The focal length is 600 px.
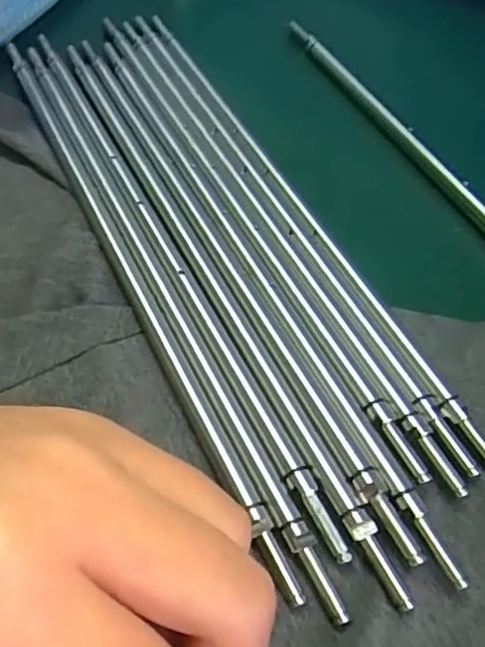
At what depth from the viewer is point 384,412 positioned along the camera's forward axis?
0.179 m

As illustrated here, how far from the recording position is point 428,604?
0.500 feet

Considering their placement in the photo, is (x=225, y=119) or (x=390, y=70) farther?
(x=390, y=70)

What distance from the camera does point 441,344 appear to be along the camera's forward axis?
20.9cm

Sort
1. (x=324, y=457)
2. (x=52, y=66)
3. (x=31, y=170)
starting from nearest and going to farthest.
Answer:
(x=324, y=457) → (x=31, y=170) → (x=52, y=66)

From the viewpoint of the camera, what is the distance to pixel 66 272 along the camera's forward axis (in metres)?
0.209

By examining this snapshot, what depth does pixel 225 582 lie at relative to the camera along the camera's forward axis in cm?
10.4

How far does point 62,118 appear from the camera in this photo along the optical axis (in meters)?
0.256

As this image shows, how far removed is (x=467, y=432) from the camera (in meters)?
0.180

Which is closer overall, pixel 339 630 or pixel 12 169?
pixel 339 630

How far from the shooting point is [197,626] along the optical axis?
0.104m

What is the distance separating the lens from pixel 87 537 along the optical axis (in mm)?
98

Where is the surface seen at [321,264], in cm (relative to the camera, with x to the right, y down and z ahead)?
(2.8, -2.0, 21.6)

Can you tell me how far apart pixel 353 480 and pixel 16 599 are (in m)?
0.101

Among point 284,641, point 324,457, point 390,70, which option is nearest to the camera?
point 284,641

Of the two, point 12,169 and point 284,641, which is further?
point 12,169

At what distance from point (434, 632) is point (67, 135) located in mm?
221

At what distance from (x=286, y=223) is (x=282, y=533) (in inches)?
4.65

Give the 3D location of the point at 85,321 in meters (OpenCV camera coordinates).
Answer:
(-0.052, 0.000, 0.195)

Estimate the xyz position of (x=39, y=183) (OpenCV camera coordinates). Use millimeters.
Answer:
(-83, -56, 243)

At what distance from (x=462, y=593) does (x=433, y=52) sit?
340 millimetres

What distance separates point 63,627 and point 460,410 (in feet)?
0.443

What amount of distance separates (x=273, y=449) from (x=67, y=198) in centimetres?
13.6
